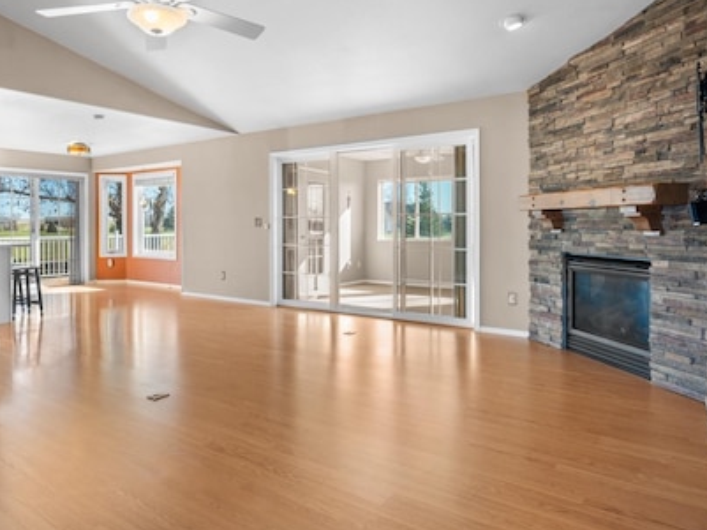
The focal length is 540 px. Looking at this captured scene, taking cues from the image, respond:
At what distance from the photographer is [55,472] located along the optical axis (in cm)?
246

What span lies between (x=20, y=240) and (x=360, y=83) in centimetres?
745

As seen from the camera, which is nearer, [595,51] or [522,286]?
[595,51]

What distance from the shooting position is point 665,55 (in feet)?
13.5

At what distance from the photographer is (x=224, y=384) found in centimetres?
399

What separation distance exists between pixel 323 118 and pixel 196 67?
187 centimetres

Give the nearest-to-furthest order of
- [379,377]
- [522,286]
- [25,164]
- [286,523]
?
[286,523] → [379,377] → [522,286] → [25,164]

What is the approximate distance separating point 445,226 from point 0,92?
4.94m

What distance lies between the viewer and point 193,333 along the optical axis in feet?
18.9

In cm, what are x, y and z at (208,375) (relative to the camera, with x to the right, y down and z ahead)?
(-116, 88, 421)

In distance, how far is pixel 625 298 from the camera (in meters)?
4.78

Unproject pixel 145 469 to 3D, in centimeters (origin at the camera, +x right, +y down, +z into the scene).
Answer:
(-102, 100, 256)

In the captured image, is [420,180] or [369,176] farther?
[369,176]

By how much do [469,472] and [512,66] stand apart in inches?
154

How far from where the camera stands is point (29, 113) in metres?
6.00

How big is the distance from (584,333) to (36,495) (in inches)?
180

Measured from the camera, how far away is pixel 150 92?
20.7 ft

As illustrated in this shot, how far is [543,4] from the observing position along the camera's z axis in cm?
423

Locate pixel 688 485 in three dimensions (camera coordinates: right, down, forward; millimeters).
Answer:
(1501, 996, 2743)

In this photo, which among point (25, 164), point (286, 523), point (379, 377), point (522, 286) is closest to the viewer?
point (286, 523)

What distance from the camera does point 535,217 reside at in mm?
5687

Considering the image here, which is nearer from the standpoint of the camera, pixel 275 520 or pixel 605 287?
pixel 275 520

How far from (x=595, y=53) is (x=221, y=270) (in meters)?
5.64
